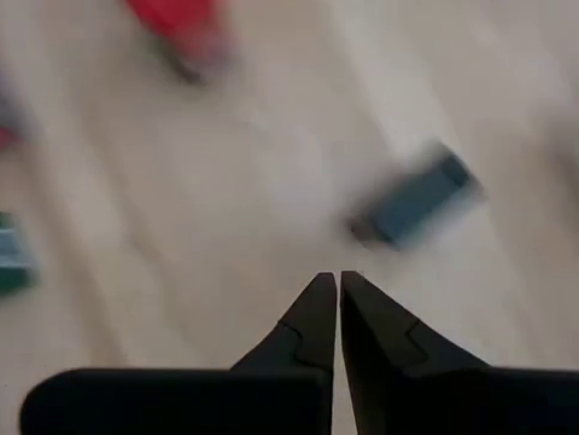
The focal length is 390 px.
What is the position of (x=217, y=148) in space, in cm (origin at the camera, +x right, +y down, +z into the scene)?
(-5.2, -5.0, 28.3)

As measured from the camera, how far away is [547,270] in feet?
0.915

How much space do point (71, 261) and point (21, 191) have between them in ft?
0.203

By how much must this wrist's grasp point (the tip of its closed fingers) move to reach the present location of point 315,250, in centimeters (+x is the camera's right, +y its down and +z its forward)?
(0.5, 0.5, 17.1)

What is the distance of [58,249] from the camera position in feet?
0.916

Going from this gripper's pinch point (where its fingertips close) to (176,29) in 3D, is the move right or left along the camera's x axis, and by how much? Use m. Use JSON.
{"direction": "left", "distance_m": 0.074}

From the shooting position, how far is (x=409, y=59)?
0.940 ft

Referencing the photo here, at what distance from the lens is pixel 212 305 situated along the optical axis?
278mm

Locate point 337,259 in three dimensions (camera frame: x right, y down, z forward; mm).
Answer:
(34, 30, 280)

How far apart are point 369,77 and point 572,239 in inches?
7.53

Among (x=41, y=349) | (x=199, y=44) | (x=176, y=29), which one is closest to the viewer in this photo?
(x=176, y=29)

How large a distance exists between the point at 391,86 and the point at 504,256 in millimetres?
150

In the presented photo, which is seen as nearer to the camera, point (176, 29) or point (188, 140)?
point (176, 29)

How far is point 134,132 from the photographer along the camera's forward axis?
0.931 feet

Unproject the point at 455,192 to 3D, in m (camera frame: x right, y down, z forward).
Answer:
(0.086, -0.013, 0.200)

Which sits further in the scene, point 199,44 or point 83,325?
point 83,325

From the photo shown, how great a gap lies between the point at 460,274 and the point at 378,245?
2.50 inches

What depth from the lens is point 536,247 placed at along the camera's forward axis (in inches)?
11.02

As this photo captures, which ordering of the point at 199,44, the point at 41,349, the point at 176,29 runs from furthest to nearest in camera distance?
the point at 41,349 → the point at 199,44 → the point at 176,29

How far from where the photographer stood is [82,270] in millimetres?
279

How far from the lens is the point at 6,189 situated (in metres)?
0.281

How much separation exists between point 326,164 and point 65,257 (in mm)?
197

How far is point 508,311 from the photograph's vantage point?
0.278 m

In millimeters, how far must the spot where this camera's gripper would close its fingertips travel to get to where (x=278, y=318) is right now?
178

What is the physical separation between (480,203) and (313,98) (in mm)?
145

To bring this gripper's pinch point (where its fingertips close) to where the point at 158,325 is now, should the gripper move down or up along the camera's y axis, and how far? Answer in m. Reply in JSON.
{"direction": "down", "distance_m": 0.057}

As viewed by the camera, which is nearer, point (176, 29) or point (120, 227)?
point (176, 29)
